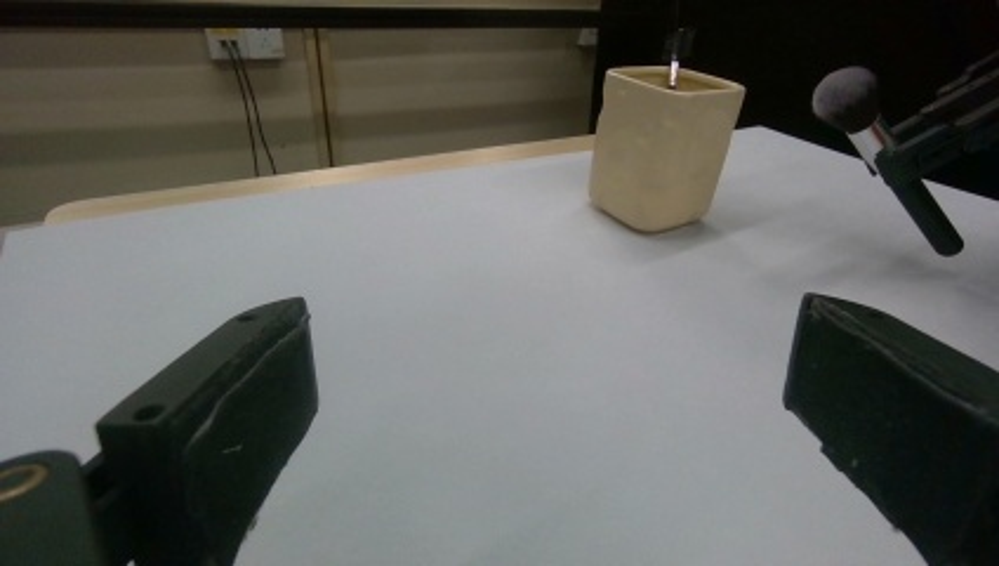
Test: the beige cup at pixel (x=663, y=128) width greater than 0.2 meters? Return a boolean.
False
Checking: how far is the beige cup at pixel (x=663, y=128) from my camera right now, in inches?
Roughly 13.8 inches
